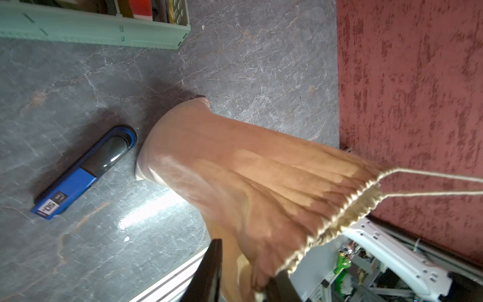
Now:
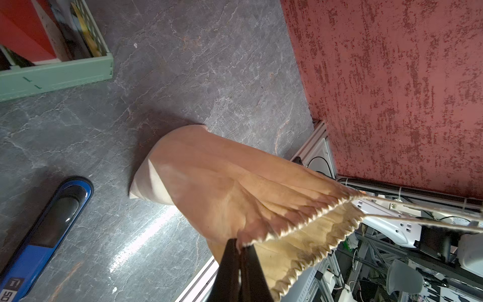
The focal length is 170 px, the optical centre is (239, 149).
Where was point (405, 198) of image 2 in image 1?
[422, 253]
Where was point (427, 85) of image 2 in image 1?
[473, 138]
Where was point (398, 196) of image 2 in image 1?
[414, 248]
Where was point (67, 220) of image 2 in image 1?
[112, 159]
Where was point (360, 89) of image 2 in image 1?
[398, 126]
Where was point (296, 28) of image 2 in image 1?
[345, 51]
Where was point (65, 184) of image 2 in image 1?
[116, 128]
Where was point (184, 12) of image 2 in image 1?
[250, 9]
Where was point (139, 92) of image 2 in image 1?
[194, 69]
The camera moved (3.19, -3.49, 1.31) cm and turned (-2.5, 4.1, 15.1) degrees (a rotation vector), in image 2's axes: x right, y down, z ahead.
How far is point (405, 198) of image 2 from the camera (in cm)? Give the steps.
In image 1: (422, 253)
Lens distortion: small, but non-square pixels can throw off triangulation
Depth ≈ 62.2 cm
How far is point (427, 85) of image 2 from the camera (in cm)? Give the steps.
In image 1: (473, 138)
Lens distortion: small
Without the rotation = (473, 138) rotated by (2.5, -4.1, -15.1) degrees = (433, 77)
Shift in y = 77 - 85 = -8 px, too small to triangulate
Depth ≈ 45.0 cm
